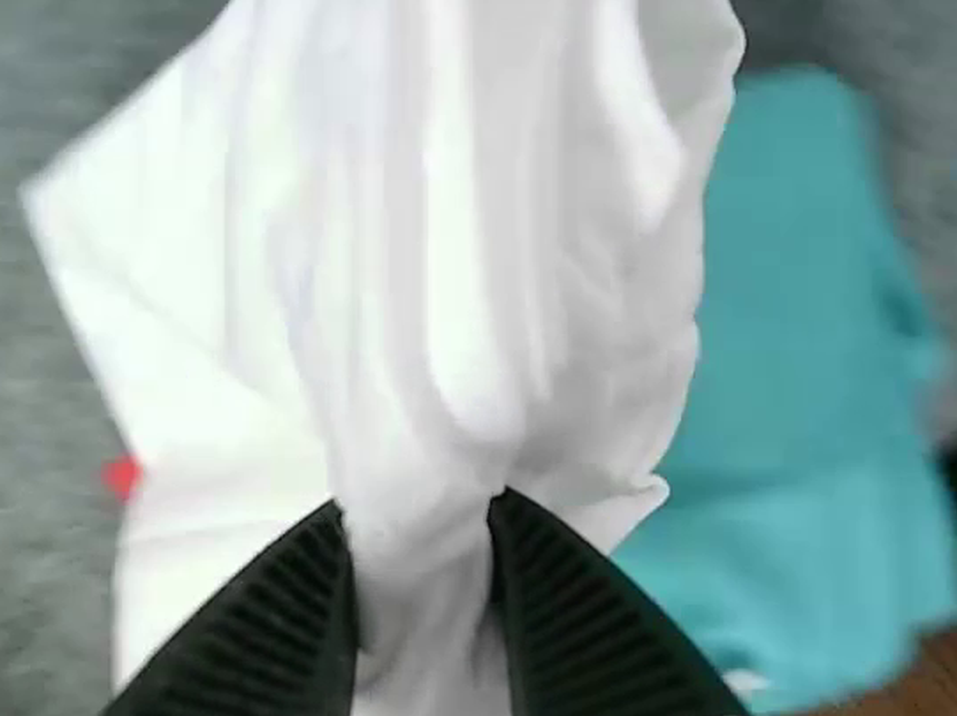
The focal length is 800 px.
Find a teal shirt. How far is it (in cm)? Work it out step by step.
Location: (798, 389)
Opposite edges: (744, 80), (804, 710)
Size in pixels = √((804 - 744)² + (710 - 80)²) = 633 px
Actual size ≈ 13.9 cm
Depth = focal length · actual size / size in pixels = 800 · 13.9 / 633 = 17.6 cm
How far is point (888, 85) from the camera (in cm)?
22.2
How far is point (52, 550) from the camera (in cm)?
26.8
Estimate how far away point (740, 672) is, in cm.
17.7
